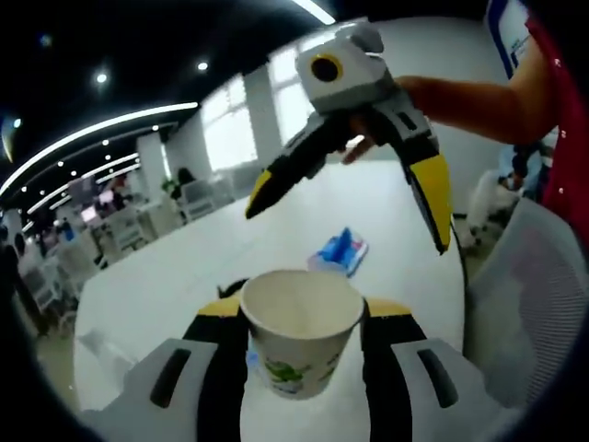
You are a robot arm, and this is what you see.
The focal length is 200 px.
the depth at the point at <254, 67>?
About 261.3 centimetres.
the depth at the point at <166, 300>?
About 36.6 centimetres.
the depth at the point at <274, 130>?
About 291.6 centimetres.
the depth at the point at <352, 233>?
About 52.6 centimetres.
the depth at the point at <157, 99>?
About 280.9 centimetres.
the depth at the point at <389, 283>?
About 33.0 centimetres.
